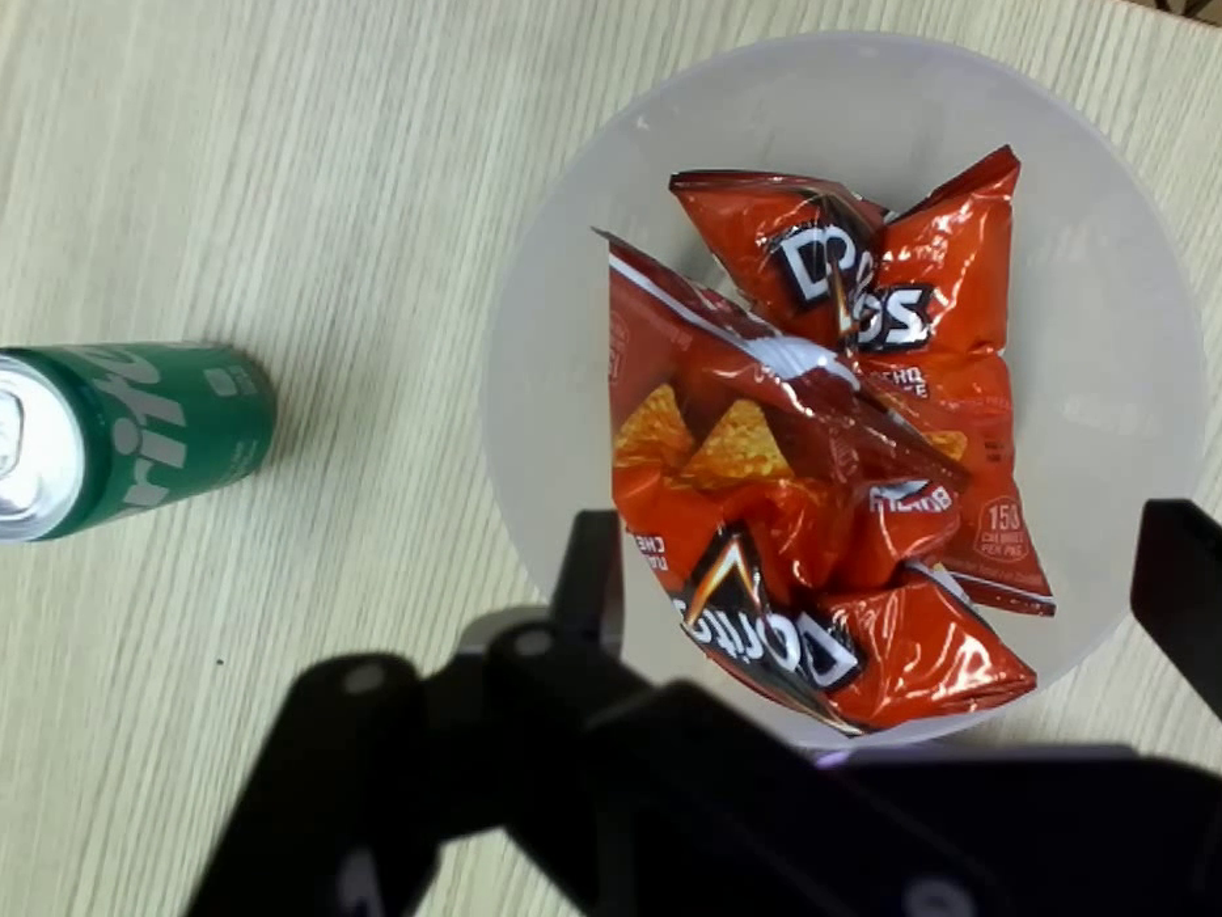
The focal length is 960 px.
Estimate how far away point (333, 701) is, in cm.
10.4
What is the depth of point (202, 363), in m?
0.34
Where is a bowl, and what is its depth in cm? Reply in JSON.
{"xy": [869, 109], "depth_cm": 30.7}
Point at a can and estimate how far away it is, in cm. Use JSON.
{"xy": [59, 436], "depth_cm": 26.6}
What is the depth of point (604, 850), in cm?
10.0
